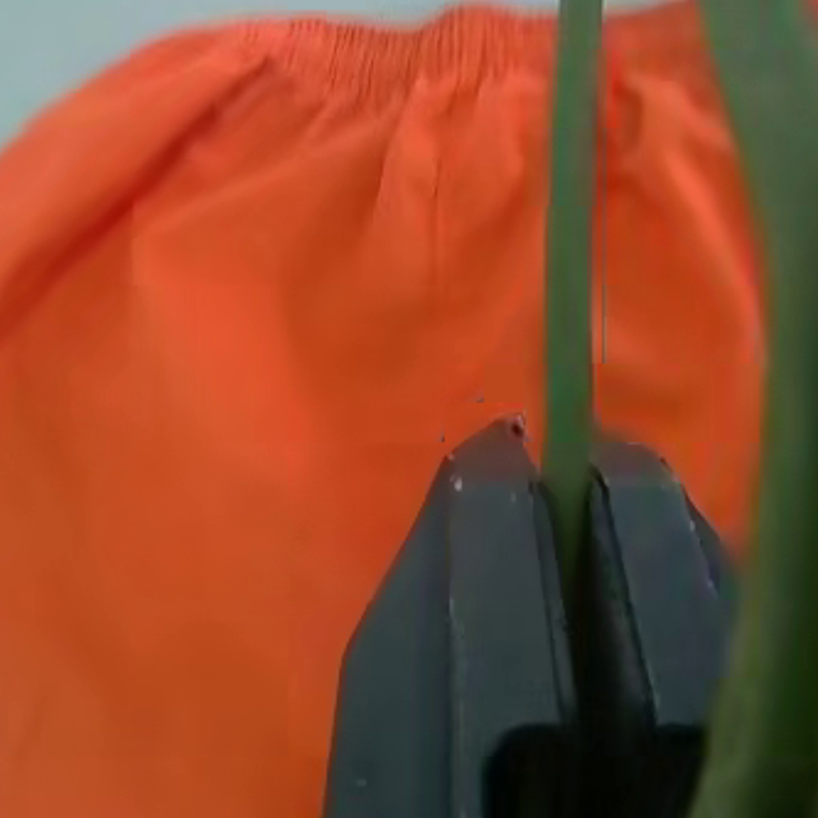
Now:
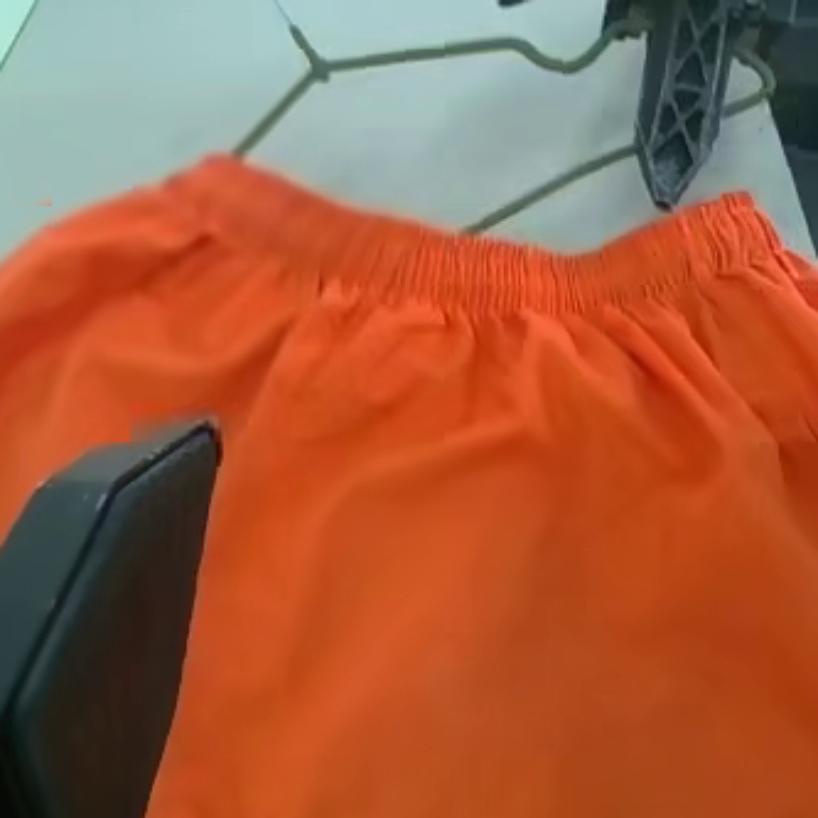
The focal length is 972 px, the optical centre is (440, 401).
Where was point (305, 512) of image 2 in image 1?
hidden
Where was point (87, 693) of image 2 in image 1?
on the gripper
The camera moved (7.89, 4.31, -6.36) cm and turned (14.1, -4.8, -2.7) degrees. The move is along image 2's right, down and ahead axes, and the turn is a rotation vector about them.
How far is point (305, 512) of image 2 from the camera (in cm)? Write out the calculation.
Match in image 1: hidden, so can't triangulate
Estimated depth ≈ 28.4 cm
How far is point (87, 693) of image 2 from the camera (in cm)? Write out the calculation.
Match in image 1: it moves with the camera, so can't triangulate
Estimated depth ≈ 6.9 cm
